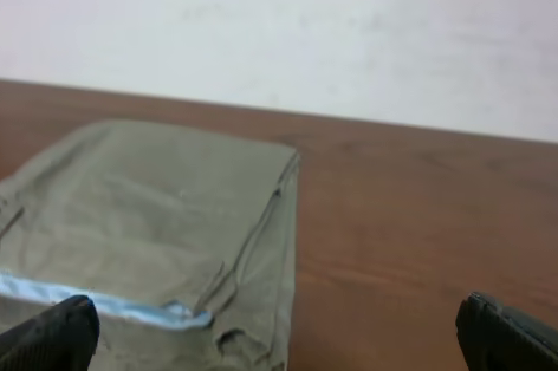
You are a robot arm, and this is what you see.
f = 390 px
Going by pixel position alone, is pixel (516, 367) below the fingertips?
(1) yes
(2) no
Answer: 1
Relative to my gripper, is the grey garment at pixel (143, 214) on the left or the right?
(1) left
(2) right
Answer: 1
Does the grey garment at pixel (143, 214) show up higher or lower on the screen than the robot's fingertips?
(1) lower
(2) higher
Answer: 2
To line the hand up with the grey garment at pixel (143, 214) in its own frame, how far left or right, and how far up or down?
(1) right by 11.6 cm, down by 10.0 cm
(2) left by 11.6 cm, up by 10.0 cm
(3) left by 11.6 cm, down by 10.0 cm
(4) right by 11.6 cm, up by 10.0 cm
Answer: 3
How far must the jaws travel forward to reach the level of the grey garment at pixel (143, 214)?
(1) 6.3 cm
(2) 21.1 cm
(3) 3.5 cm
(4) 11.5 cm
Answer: 2
